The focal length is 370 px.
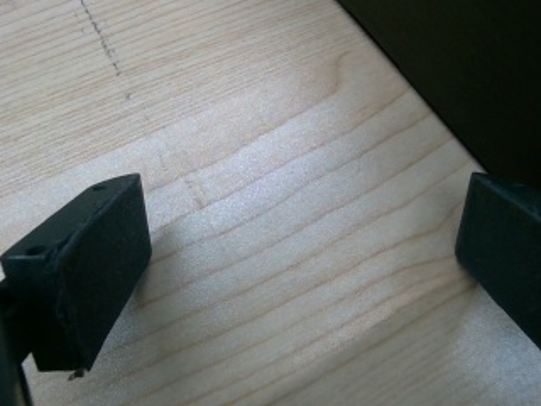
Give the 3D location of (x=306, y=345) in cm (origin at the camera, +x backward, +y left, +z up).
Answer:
(-8.9, -0.9, -3.5)

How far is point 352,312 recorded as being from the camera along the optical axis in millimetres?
92

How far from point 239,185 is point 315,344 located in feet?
0.156

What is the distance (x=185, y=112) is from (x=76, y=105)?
0.116 feet

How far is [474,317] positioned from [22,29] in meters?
0.173

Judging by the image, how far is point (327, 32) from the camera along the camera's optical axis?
130mm

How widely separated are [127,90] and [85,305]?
0.080m

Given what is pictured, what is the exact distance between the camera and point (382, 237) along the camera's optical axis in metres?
0.099

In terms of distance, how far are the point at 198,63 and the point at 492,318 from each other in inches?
4.58

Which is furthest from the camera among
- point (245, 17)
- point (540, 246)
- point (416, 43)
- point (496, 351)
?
point (245, 17)

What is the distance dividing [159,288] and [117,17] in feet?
0.335

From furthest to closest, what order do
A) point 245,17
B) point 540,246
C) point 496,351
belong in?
point 245,17
point 496,351
point 540,246

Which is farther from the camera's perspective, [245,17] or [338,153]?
[245,17]

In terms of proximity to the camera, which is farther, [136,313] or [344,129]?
[344,129]

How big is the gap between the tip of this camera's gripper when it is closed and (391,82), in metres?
0.051

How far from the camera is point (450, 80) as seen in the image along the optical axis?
0.102 metres

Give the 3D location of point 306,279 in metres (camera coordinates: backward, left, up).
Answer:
(-0.095, -0.009, -0.020)

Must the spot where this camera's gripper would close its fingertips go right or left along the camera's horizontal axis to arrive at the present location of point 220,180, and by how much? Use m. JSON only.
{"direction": "left", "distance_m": 0.027}

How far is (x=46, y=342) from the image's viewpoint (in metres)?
0.062

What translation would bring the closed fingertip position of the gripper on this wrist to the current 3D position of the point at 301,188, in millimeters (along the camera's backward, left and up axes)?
(6, 3, 6)

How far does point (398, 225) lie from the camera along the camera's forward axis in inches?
3.95

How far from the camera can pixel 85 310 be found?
6.5cm

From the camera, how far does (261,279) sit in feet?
0.313

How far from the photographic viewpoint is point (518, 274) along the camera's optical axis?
0.071 m

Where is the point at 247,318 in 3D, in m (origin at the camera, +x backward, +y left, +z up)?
(-0.092, 0.006, -0.029)

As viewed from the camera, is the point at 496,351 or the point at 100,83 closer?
the point at 496,351

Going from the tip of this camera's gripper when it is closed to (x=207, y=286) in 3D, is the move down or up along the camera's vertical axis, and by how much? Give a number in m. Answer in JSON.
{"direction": "down", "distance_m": 0.020}
